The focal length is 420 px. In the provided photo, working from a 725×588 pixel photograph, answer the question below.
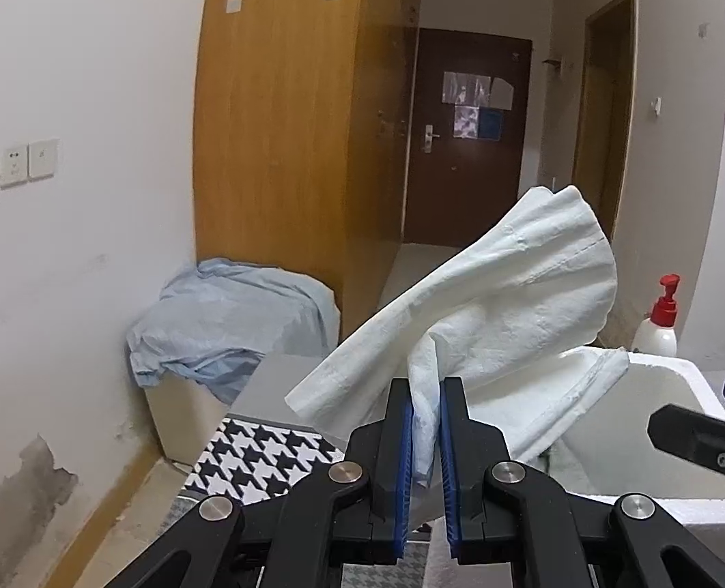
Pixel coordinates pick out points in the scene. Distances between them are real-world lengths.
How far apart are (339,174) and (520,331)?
128.9cm

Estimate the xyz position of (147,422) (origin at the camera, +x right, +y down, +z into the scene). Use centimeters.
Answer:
(-74.4, 43.2, 125.0)

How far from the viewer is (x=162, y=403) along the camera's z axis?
1161mm

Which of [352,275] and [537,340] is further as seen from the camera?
[352,275]

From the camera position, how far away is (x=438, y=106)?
3.491 meters

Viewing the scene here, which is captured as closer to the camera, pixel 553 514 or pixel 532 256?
pixel 553 514

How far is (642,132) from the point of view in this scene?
154.9cm

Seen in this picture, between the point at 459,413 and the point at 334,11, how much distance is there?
141.4 centimetres

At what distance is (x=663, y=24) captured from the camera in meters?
1.219

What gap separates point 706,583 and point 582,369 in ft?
0.315

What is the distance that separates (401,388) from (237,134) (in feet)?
4.721

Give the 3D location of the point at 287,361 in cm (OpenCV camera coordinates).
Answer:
(-10.6, 9.3, 57.2)

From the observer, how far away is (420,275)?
3146mm

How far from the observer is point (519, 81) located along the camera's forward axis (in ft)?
10.692

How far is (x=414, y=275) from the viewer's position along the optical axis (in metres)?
3.147

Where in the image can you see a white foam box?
(660, 401)

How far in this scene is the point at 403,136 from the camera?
10.236ft

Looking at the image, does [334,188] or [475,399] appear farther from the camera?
[334,188]

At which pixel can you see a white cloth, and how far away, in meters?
(489, 299), 0.126 meters
